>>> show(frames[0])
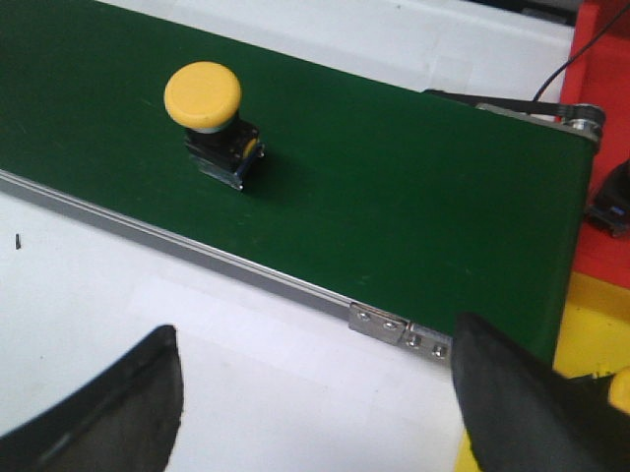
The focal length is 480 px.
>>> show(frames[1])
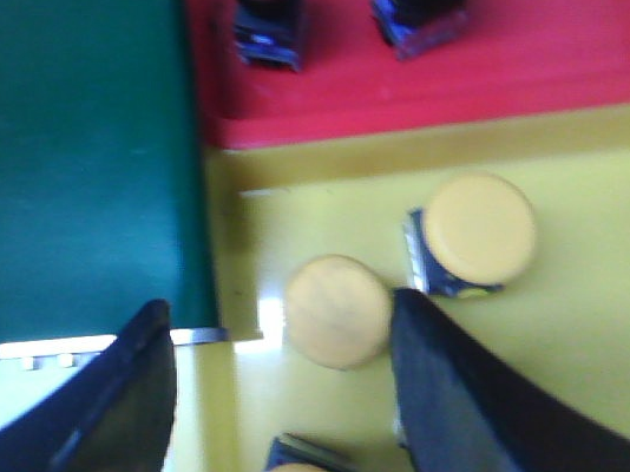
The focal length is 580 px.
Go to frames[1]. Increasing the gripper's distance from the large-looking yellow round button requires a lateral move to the left.
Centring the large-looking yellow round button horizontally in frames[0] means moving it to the right.
